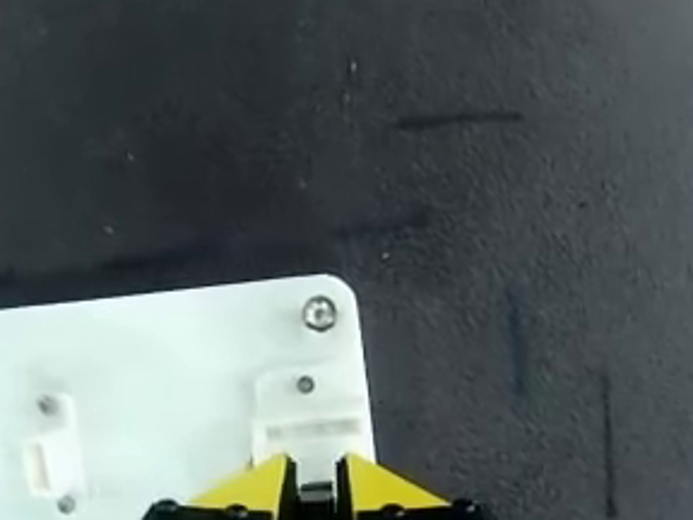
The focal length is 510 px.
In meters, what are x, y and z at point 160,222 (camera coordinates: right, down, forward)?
(-0.057, -0.012, 0.148)

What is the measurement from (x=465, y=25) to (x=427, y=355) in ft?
0.38

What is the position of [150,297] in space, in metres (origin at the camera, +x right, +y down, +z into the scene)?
(-0.056, 0.010, 0.137)

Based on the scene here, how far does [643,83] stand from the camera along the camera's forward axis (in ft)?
0.56

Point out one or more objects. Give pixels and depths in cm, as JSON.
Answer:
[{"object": "small white socket block", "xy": [311, 412], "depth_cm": 11.8}]

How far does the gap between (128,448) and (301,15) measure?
15.0 centimetres

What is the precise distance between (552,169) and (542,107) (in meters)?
0.02

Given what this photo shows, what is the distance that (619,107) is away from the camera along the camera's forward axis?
0.17 metres

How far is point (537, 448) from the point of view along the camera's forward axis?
0.496 ft

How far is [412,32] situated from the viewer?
0.537 ft

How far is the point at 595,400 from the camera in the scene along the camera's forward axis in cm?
15.5

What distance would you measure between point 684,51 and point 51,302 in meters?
0.27

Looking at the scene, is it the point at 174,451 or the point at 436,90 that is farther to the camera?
the point at 436,90

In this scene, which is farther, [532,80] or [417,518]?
[532,80]

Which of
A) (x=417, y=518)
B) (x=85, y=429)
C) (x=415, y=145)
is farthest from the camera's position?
(x=415, y=145)

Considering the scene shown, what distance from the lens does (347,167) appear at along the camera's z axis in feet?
0.51

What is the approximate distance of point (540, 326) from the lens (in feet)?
0.51

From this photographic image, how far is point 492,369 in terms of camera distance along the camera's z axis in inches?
6.01
